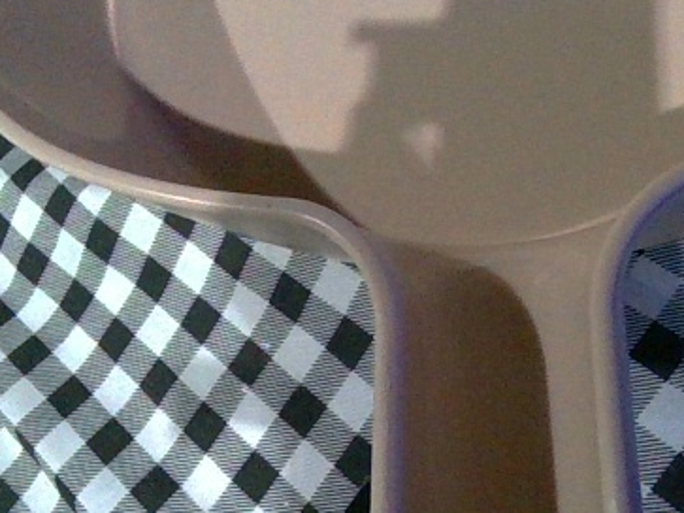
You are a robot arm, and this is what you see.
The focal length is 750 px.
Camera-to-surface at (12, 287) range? 9.4 inches.
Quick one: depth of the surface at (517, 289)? 4.1 inches.
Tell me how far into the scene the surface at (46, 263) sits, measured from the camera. 9.2 inches.
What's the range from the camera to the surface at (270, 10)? 7.4 inches.
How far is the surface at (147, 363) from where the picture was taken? 8.2 inches.
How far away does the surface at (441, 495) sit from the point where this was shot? 3.4 inches.
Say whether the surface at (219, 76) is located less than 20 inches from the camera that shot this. Yes.
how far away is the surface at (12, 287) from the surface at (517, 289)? 7.2 inches.
